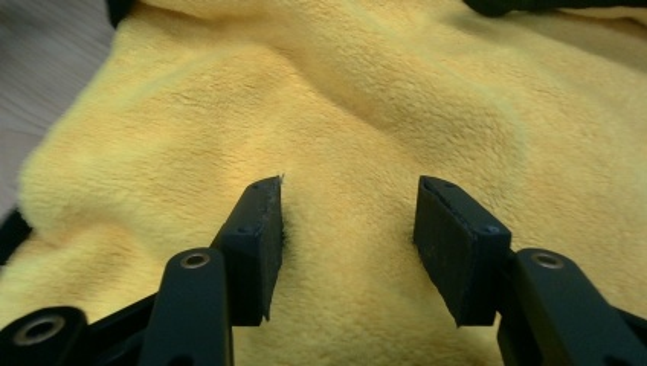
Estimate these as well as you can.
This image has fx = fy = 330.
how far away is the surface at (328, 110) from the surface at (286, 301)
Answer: A straight line from the surface at (286, 301) to the surface at (328, 110) would be 0.073 metres long.
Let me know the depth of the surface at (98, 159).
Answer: From where the picture was taken, the surface at (98, 159) is about 0.116 metres away.
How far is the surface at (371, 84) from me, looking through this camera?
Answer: The distance between the lens and the surface at (371, 84) is 0.116 metres.
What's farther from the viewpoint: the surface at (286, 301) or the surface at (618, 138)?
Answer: Given the surface at (286, 301) and the surface at (618, 138), the farther one from the lens is the surface at (618, 138).
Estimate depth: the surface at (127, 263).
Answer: The surface at (127, 263) has a depth from the camera of 0.100 metres.
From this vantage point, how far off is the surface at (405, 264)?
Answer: The picture puts the surface at (405, 264) at a depth of 0.094 metres.
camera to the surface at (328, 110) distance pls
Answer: Relative to the camera, the surface at (328, 110) sits at a depth of 0.129 metres.
